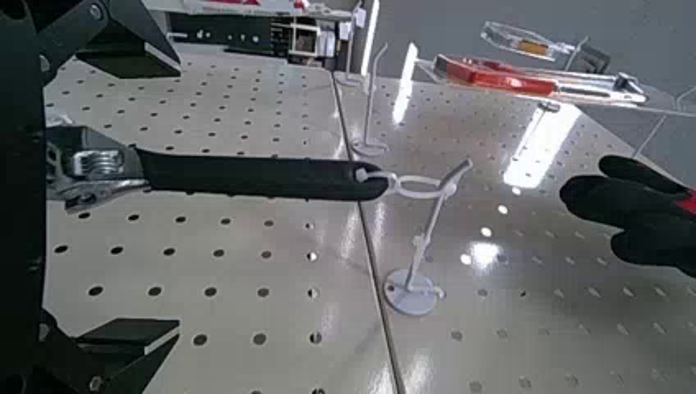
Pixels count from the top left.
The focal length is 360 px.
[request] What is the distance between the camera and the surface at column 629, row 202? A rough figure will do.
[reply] 18 cm
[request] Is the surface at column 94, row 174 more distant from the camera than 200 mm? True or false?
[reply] false
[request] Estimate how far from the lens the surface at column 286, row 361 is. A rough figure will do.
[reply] 18 cm
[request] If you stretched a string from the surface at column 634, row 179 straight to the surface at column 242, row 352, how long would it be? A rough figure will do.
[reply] 27 cm
